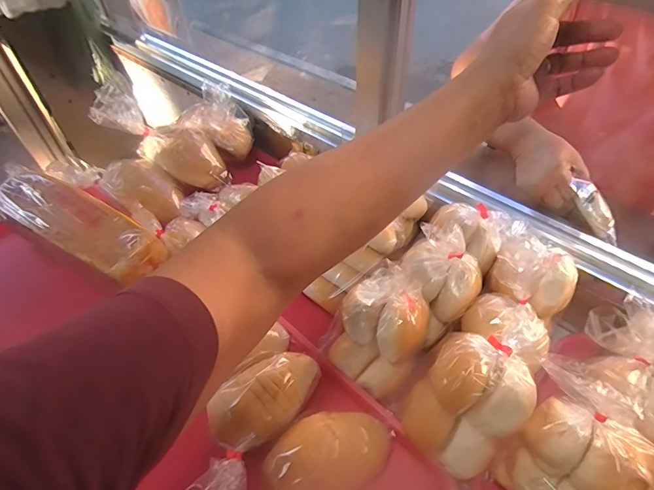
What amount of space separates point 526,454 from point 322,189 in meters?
0.372

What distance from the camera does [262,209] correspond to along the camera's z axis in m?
0.265

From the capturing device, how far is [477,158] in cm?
70.8

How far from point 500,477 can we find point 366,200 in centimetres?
37.2

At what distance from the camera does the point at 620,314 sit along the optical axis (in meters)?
0.424

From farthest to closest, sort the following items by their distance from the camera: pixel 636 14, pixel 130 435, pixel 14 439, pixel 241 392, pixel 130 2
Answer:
pixel 130 2 > pixel 636 14 > pixel 241 392 > pixel 130 435 > pixel 14 439

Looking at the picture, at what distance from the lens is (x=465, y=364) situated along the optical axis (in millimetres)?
414

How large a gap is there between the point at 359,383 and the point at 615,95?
0.628 meters

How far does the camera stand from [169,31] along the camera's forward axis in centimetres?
92.1

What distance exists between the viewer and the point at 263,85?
995 millimetres

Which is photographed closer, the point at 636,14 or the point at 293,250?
the point at 293,250

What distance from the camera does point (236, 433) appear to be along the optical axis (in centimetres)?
46.8

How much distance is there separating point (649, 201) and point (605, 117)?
0.531 feet

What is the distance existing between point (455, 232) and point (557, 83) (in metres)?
0.187

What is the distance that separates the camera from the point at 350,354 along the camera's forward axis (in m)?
0.493

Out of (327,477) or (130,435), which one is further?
(327,477)

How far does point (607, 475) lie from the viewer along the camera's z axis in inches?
14.61

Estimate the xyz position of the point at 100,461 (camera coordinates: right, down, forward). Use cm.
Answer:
(-9.8, 9.3, 17.3)

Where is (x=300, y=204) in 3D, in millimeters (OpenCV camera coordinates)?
(-18, -27, 267)

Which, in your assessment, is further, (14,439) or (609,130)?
(609,130)

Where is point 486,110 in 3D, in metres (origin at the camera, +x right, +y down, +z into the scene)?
(0.117, -0.099, 0.296)

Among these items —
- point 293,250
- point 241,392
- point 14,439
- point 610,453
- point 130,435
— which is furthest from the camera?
point 241,392

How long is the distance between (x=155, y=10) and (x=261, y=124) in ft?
1.306
